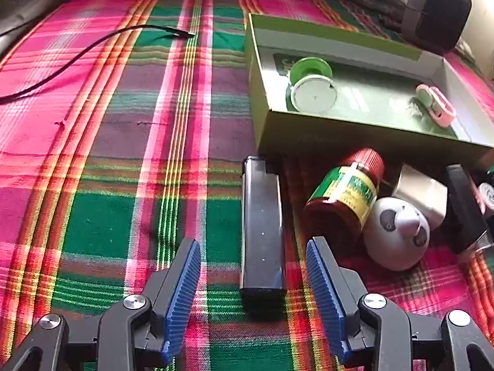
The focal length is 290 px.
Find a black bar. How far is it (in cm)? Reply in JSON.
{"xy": [262, 226], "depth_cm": 14.2}
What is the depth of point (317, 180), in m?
0.178
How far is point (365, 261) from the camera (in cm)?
14.9
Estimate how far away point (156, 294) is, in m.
0.081
